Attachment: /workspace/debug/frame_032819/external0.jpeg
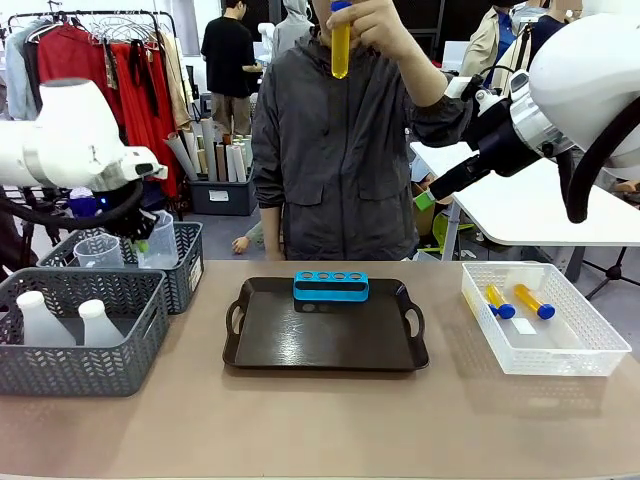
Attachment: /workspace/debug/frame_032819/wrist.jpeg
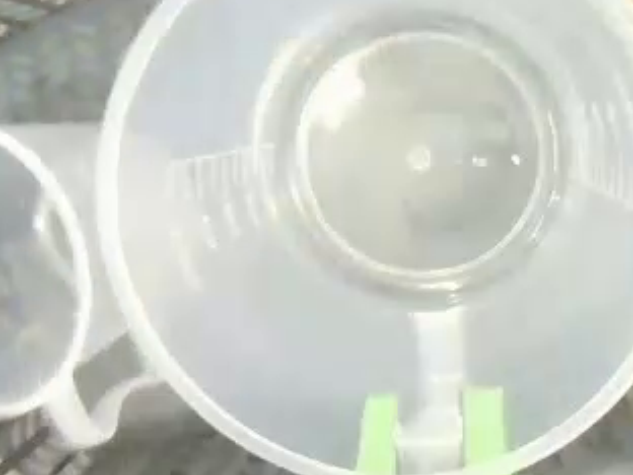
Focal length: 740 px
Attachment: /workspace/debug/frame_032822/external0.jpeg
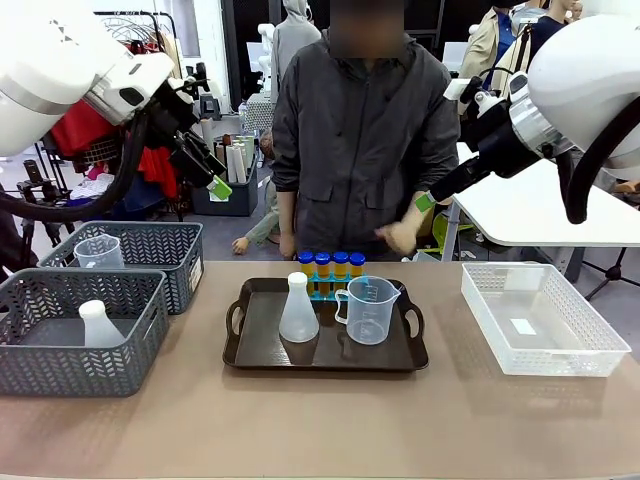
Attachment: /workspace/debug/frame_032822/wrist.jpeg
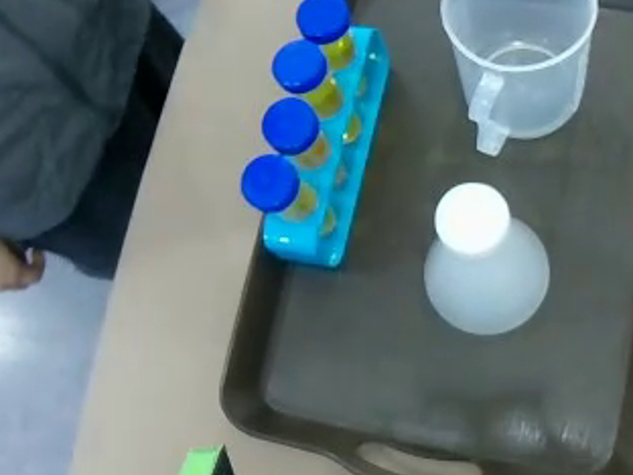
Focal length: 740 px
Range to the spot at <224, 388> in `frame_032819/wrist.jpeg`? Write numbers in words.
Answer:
twelve centimetres
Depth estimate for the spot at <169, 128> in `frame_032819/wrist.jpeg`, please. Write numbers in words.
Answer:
twelve centimetres
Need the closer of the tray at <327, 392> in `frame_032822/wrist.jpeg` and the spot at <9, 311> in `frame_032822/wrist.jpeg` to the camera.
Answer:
the tray at <327, 392> in `frame_032822/wrist.jpeg`
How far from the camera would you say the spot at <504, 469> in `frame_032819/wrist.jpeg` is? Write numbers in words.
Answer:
eleven centimetres
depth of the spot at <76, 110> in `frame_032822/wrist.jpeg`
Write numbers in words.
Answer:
sixty-six centimetres
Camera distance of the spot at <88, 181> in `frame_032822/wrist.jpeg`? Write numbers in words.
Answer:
seventy-three centimetres
